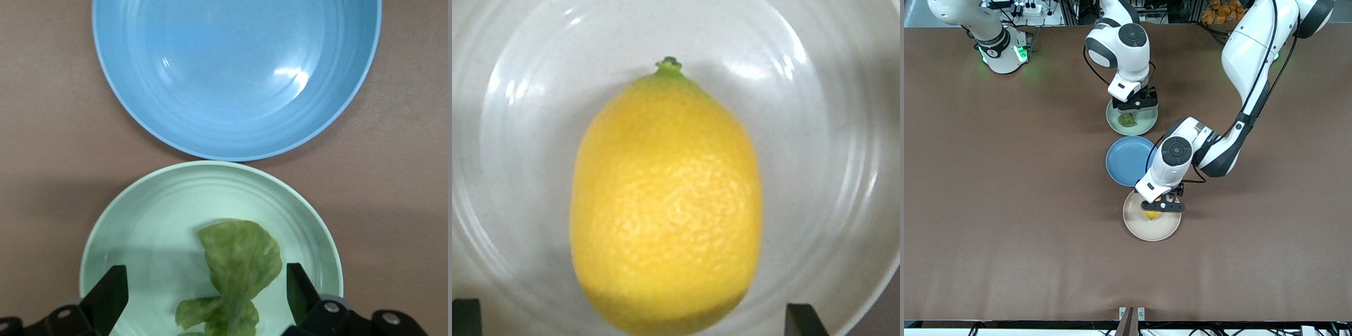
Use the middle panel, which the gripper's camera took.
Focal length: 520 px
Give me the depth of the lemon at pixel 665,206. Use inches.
Somewhere near 5.6in.
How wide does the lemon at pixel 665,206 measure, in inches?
Best guess: 2.8in.
